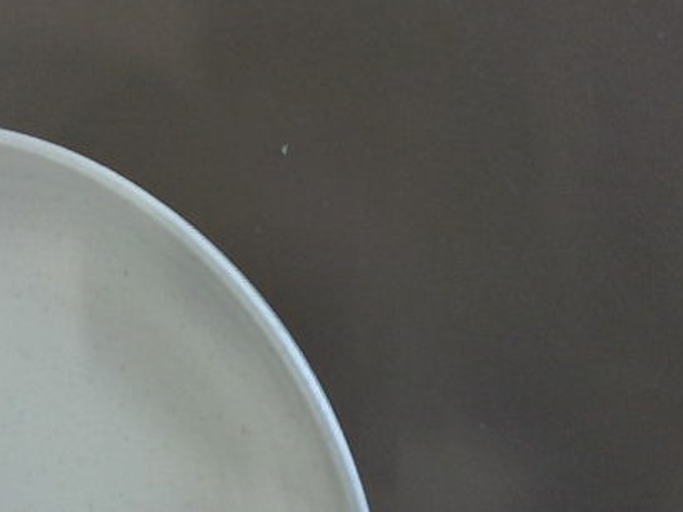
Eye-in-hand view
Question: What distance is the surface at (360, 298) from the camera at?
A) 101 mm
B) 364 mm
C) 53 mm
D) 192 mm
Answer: D) 192 mm

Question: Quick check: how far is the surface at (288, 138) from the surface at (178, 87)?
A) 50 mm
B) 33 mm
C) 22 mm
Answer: B) 33 mm

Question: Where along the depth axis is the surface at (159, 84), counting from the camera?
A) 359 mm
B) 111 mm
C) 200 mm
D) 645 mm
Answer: C) 200 mm

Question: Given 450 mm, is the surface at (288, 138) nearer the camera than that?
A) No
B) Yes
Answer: B) Yes

